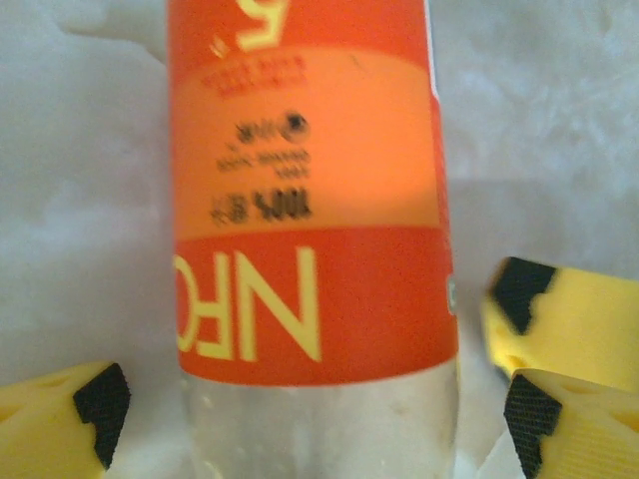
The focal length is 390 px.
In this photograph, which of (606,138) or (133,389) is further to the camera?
(606,138)

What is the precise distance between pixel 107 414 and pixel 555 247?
0.171 metres

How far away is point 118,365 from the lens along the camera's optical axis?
0.091 m

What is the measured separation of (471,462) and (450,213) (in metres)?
0.088

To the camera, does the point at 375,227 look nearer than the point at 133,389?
Yes

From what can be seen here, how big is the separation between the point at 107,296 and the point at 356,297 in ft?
0.218

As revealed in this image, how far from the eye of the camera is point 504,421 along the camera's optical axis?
0.468 ft

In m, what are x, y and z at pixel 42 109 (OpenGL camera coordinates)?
(-0.066, 0.033, -0.095)

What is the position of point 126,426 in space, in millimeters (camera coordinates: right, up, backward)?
(-46, -45, -95)

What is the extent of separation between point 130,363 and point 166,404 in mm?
14

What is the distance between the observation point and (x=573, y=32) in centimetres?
18.5

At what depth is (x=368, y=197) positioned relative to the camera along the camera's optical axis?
66 millimetres

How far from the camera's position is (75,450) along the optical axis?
7.6 centimetres

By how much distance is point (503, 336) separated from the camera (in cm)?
11.1

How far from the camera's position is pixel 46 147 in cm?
9.5

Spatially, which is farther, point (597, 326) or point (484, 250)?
point (484, 250)

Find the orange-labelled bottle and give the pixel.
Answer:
(311, 250)

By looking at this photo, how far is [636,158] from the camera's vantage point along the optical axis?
195 millimetres
